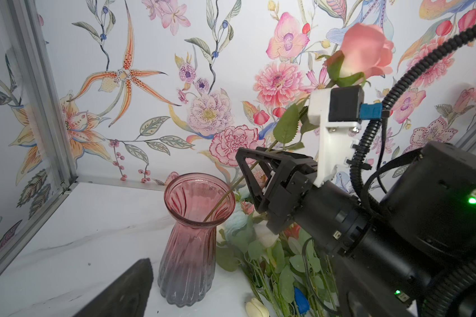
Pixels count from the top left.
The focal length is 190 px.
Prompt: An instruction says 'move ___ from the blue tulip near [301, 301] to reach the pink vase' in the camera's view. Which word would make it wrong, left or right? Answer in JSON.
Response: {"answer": "right"}

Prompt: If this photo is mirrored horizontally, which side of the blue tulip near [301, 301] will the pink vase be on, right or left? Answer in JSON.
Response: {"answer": "right"}

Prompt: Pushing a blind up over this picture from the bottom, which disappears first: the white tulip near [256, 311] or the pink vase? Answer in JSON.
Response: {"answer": "the white tulip"}

